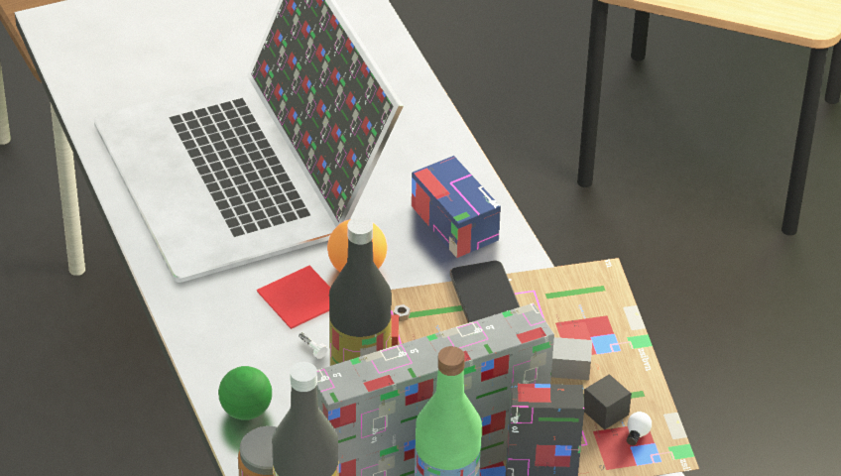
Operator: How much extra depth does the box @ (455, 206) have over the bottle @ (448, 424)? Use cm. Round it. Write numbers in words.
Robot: Forty-eight centimetres
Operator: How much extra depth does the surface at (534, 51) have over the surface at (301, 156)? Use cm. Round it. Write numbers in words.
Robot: One hundred thirty-seven centimetres
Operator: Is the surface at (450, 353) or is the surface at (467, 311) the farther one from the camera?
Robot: The surface at (467, 311)
